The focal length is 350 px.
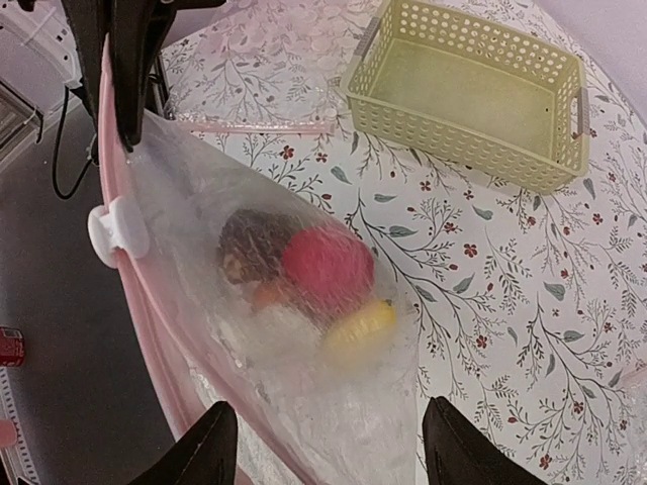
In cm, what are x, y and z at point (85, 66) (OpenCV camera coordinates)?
(-6.5, -4.7, 7.0)

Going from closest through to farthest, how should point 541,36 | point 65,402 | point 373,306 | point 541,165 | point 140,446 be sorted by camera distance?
point 373,306 → point 541,165 → point 140,446 → point 65,402 → point 541,36

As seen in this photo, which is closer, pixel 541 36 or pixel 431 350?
pixel 431 350

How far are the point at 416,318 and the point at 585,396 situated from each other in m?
0.246

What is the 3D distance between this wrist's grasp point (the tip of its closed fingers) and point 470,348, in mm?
302

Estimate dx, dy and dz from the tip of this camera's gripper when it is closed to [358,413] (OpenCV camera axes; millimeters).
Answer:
(34, 129, 237)

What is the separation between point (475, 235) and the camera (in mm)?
375

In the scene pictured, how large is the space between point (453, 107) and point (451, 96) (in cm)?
2.0

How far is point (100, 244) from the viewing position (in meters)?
0.069

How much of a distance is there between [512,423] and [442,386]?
0.100 m

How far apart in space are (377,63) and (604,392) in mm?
529

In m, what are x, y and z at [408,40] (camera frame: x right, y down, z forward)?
(0.129, -0.306, 0.456)

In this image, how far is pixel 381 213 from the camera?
395 mm

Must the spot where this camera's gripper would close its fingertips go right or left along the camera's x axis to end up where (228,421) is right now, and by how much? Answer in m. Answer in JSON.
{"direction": "left", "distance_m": 0.029}

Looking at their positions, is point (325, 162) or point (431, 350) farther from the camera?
point (325, 162)

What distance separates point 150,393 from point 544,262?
510 mm

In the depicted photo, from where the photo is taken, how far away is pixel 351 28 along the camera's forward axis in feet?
1.589

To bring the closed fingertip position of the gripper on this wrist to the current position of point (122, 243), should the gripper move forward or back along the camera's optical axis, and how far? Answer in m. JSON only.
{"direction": "back", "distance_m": 0.024}

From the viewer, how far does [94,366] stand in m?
0.382

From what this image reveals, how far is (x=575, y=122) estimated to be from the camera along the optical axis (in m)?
0.335

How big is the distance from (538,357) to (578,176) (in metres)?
0.207

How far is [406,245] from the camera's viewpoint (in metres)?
0.382

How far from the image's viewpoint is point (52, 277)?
1.404ft

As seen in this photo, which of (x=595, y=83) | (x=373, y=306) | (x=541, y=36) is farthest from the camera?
(x=541, y=36)

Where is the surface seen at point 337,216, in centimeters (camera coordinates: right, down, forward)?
(1.5, -2.8, 40.0)

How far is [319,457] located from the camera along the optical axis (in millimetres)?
315
